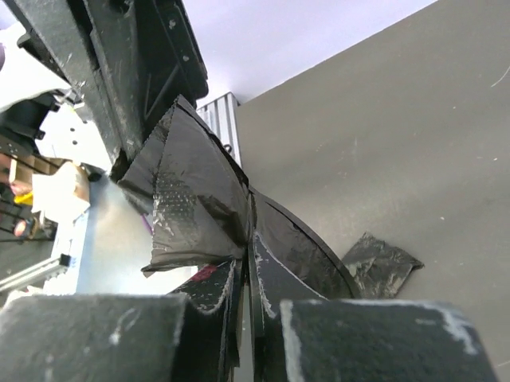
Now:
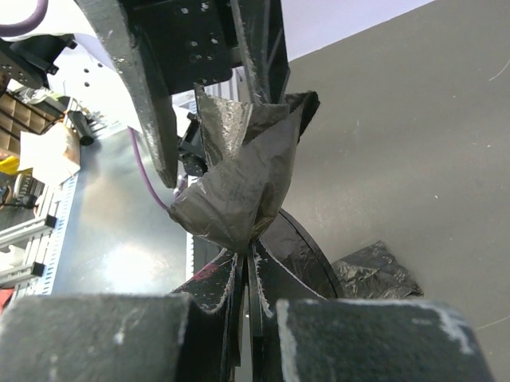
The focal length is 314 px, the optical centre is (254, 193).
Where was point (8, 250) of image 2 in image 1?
[27, 290]
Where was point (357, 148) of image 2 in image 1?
[356, 169]
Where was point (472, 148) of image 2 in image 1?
[477, 162]
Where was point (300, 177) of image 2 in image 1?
[301, 204]
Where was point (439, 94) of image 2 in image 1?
[438, 105]
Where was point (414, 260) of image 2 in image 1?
[423, 289]
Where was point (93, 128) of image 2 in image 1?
hidden
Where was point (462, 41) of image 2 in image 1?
[459, 47]
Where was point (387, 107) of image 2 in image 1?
[385, 123]
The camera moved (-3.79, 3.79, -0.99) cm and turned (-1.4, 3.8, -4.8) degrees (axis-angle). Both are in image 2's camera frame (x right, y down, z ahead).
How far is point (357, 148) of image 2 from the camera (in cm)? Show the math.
Same point in image 1: (356, 169)
Lens distortion: small
Corrected for the turn = (356, 169) rotated by (1.4, -3.8, 4.8) degrees = (336, 169)
Disparity in x = 336 − 357 = -21 px
Pixels from centre = 336 − 254 = 82 px
Depth = (focal length × move right − pixels from centre × move ahead) ÷ disparity = (314 × (-3.79) − 82 × (-0.99)) ÷ (-21) = (-1190.06 − (-81.18)) ÷ (-21) = -1108.88 ÷ (-21) = 52.8 cm
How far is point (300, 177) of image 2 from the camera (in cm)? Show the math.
Same point in image 1: (301, 204)
Lens distortion: small
Corrected for the turn = (301, 204) rotated by (1.4, -3.8, 4.8) degrees = (279, 199)
Disparity in y = 199 − 177 = 22 px
Pixels from centre = 199 − 193 = 6 px
Depth = (focal length × move down − pixels from centre × move ahead) ÷ disparity = (314 × 3.79 − 6 × (-0.99)) ÷ 22 = (1190.06 − (-5.94)) ÷ 22 = 1196 ÷ 22 = 54.4 cm
